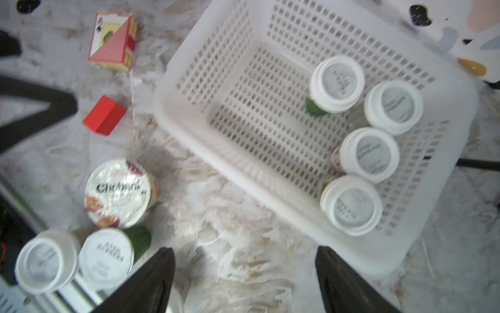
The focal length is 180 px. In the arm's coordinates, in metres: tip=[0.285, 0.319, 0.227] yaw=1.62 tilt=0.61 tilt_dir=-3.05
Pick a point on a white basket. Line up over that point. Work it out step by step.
White basket: at (189, 127)
Going straight down, the gripper lands at: (250, 206)
Offset right in the image ≈ -0.077 m
Offset up in the image ≈ 0.103 m
Image right, in the arm's axes = (cos(yaw), sin(yaw)) = (cos(1.62), sin(1.62)) = (-0.049, 0.999)
Image up, in the arm's axes = (-sin(yaw), cos(yaw)) = (-0.999, -0.049)
Move = offset right × image right + offset up × image up = -0.077 × (-0.049, 0.999) + 0.103 × (-0.999, -0.049) = (-0.099, -0.082) m
Target = tip + move = (0.285, 0.319) + (-0.099, -0.082) = (0.186, 0.237) m
Length of the move = √((-0.099)² + (-0.082)²) = 0.129 m
Lined up before moving (within 0.02 m)? 0.129 ≥ 0.02, so no
